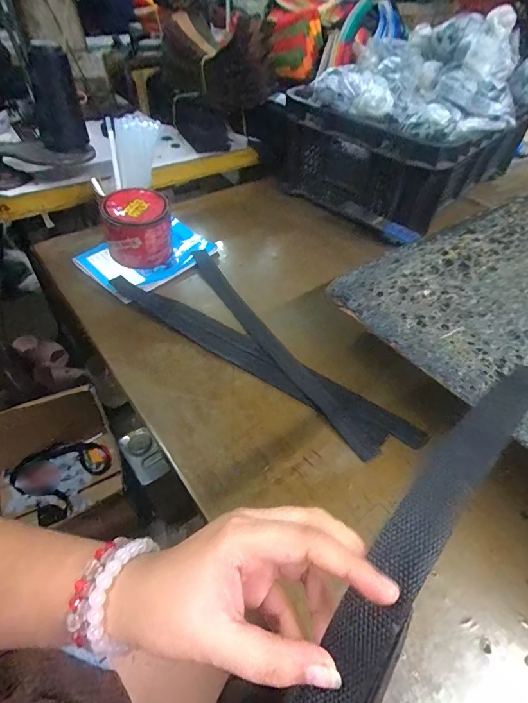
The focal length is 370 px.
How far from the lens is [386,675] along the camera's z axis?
158 millimetres

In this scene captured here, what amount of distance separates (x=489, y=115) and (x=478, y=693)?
84.9cm

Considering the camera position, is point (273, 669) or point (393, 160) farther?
point (393, 160)

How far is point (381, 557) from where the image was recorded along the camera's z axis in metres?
0.177

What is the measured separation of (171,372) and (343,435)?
9.49 inches

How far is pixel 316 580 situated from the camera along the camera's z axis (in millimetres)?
198

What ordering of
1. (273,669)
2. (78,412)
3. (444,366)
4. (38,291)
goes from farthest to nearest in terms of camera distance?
(38,291) > (78,412) > (444,366) > (273,669)

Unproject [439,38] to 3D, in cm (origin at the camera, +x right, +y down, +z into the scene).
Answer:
(35.3, -63.1, 75.0)

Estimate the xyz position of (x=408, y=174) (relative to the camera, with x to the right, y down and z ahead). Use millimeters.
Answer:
(258, -317, 668)

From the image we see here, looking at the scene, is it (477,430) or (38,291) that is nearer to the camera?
(477,430)

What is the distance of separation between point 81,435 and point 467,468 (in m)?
1.200

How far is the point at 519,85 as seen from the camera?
77.4 centimetres

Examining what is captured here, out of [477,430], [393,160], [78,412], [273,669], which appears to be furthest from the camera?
[78,412]

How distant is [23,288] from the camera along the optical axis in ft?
5.601

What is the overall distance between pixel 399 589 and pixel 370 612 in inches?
0.69

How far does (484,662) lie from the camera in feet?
1.029

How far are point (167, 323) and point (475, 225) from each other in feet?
1.674

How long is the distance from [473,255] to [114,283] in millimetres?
538

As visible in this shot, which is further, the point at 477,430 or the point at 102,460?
the point at 102,460

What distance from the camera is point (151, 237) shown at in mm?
603

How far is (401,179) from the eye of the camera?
0.682 m

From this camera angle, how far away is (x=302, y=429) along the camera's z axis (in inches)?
17.96

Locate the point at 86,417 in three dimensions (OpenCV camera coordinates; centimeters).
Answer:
(-53.4, 19.8, 112.1)
